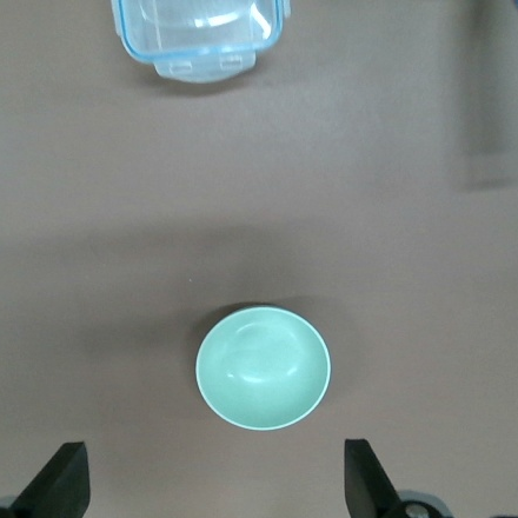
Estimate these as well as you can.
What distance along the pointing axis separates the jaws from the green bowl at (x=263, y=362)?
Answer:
Approximately 0.332 meters
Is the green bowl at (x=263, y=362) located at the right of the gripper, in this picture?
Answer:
Yes
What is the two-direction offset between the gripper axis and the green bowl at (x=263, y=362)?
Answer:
Right by 0.032 meters; down by 0.064 meters
